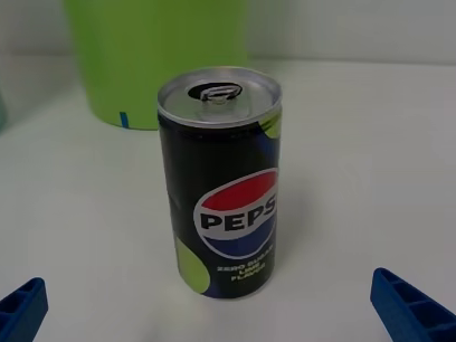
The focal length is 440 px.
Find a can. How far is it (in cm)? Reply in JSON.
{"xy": [221, 144], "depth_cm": 16.6}
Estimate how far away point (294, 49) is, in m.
0.459
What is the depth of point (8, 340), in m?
0.109
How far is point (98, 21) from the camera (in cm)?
31.5
